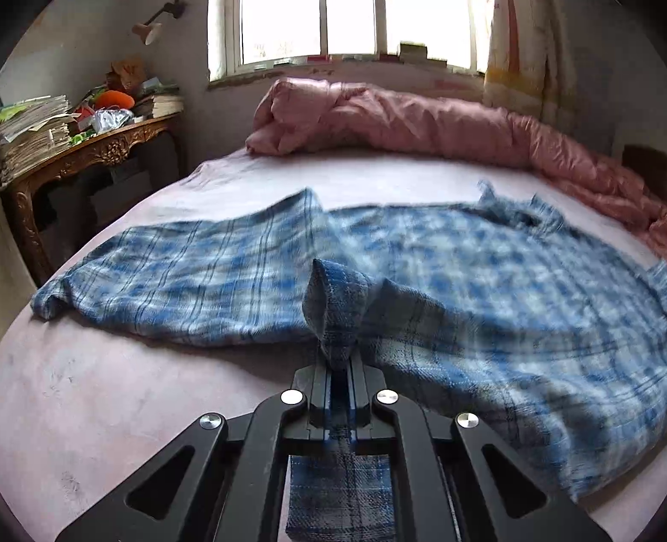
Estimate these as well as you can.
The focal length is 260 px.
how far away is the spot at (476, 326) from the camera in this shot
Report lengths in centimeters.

17.9 cm or so.

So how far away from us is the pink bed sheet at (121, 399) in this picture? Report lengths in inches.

It's about 4.8 in away.

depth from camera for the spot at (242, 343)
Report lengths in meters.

0.161 m or so.

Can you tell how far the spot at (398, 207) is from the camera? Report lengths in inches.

Depth: 14.2 in.

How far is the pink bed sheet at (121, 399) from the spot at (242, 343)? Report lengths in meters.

Around 0.106 m.

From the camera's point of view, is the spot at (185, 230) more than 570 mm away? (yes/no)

no

